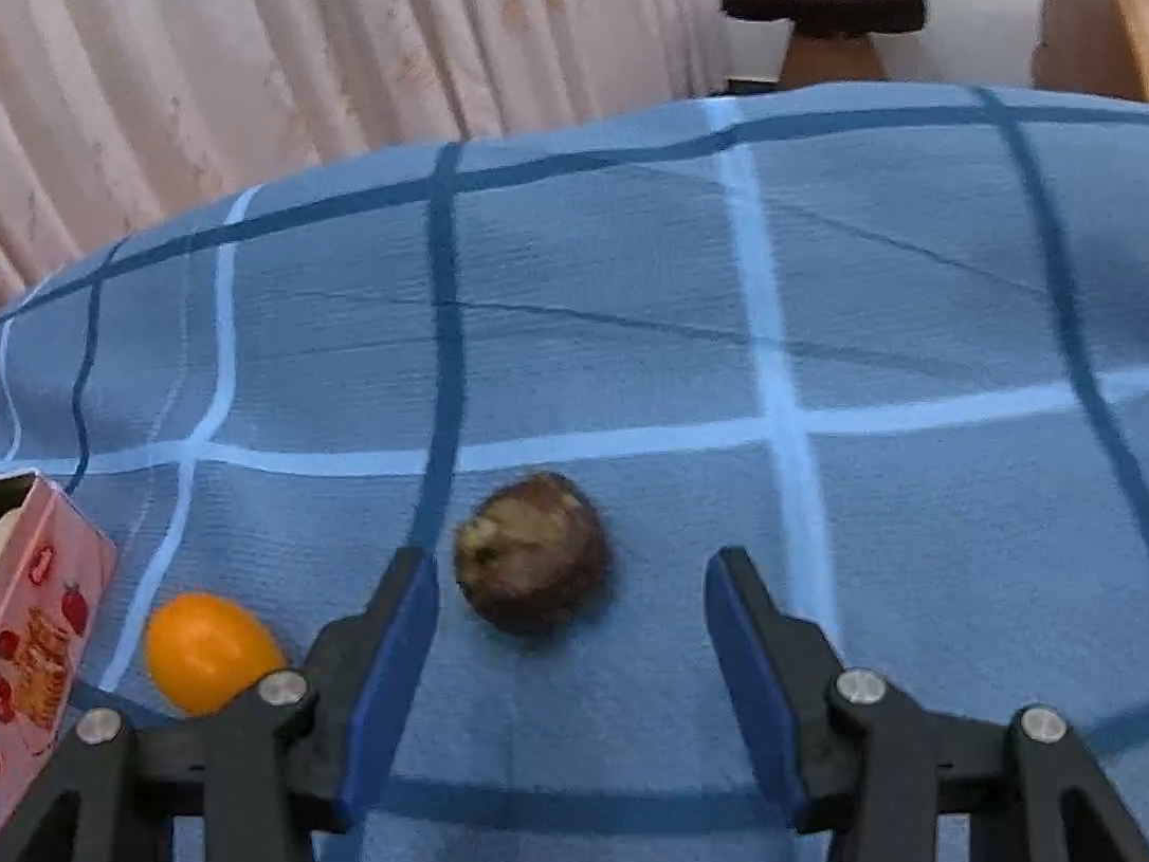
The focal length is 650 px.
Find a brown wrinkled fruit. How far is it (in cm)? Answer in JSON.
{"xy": [532, 552], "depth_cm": 14.5}
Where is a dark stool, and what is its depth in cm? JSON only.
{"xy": [838, 7], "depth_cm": 140.2}
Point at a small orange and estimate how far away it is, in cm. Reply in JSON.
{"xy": [210, 647], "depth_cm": 13.8}
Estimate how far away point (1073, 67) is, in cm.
94.4
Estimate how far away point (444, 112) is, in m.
1.265
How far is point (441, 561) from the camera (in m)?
0.176
